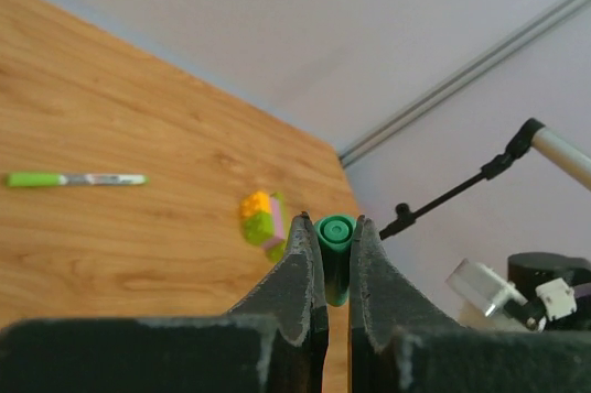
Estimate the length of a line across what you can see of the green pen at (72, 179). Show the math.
True size ≈ 13.5 cm
Endpoints: (6, 179), (147, 179)
Size in pixels = 147 - 6 = 141 px
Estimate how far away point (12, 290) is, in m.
0.343
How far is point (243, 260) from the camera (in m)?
0.574
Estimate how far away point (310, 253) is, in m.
0.109
